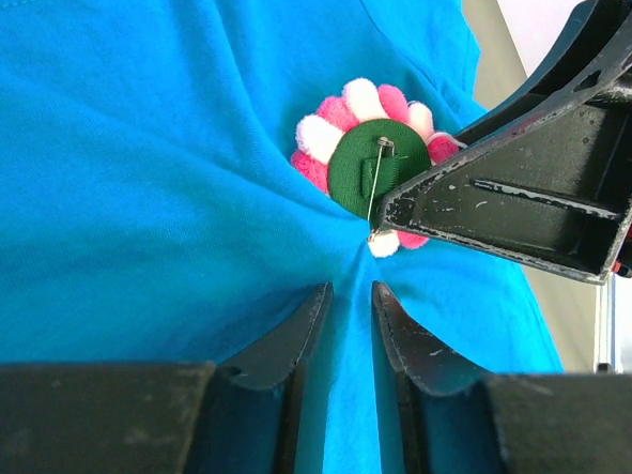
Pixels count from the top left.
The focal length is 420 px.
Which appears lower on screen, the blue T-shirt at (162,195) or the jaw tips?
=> The jaw tips
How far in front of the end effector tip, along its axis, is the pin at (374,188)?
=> 3.2 centimeters
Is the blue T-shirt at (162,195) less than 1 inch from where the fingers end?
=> No
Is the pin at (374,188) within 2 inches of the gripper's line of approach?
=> Yes
